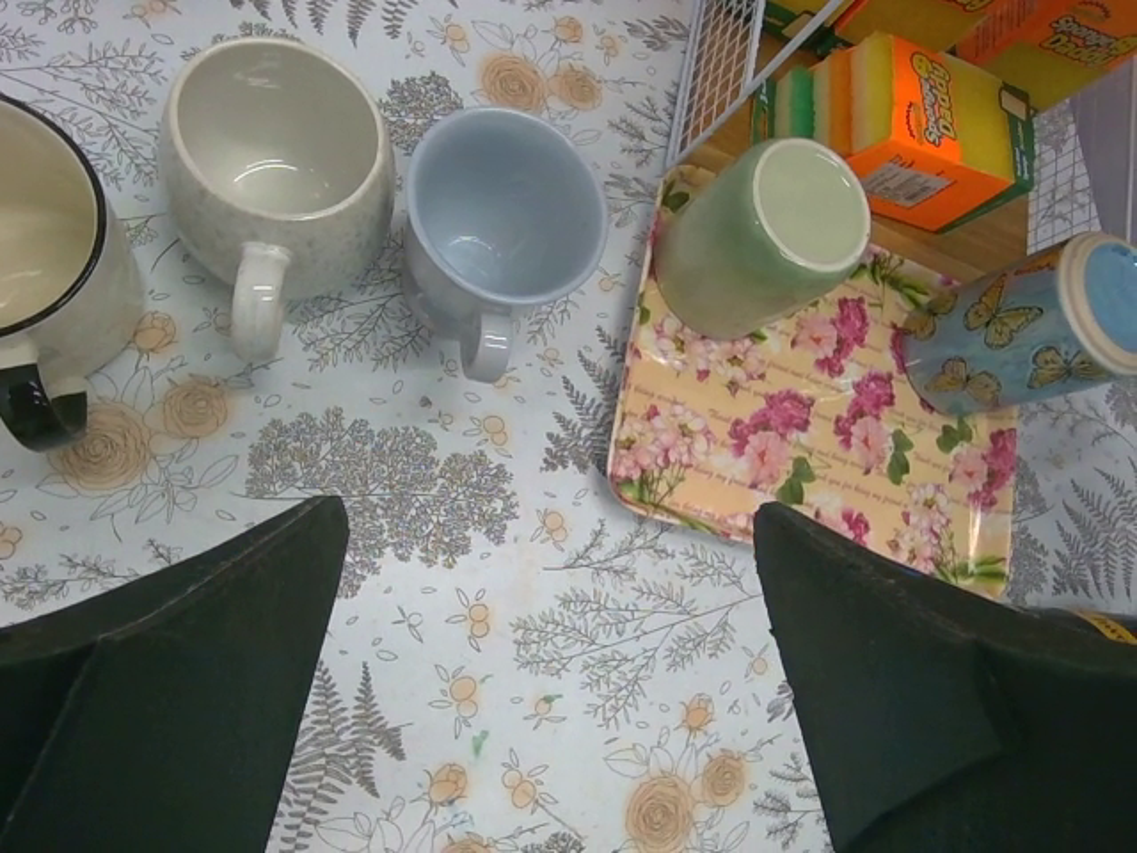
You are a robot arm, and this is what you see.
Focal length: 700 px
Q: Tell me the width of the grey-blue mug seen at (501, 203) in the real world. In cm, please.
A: I'd put it at 7.8 centimeters.
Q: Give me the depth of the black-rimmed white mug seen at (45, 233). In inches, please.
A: Maybe 11.9 inches.
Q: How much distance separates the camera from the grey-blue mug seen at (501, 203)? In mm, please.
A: The grey-blue mug seen at (501, 203) sits about 326 millimeters away.
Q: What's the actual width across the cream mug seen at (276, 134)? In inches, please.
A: Probably around 3.7 inches.
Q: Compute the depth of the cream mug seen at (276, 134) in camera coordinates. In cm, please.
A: The cream mug seen at (276, 134) sits about 32.6 centimeters away.
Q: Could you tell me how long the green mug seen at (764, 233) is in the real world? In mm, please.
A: 115 millimeters end to end.
